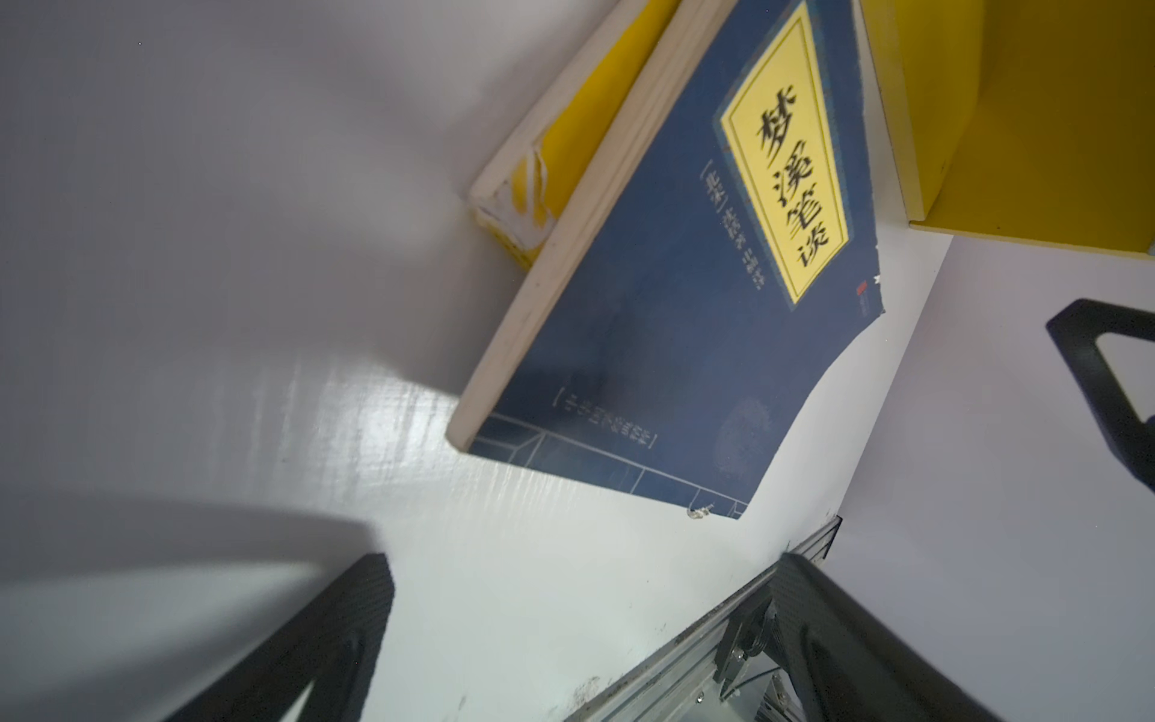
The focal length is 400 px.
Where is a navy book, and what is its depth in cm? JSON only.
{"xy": [719, 294], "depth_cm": 11.8}
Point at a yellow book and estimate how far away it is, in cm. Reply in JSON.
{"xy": [523, 189], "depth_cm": 8.1}
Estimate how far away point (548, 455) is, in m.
0.097
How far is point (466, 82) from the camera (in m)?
0.077
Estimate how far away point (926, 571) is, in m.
0.568
